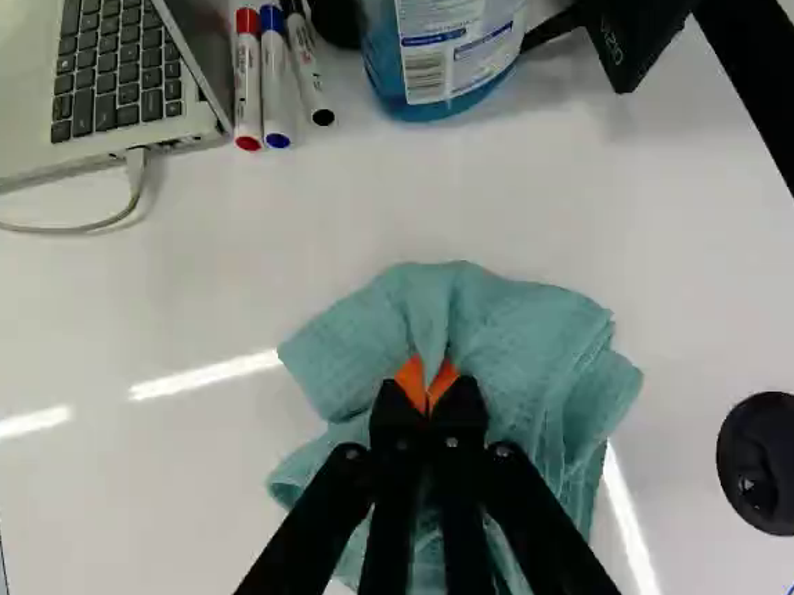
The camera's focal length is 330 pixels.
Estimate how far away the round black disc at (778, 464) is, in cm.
20.6
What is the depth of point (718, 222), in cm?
23.9
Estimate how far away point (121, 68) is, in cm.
24.6
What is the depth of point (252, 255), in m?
0.23
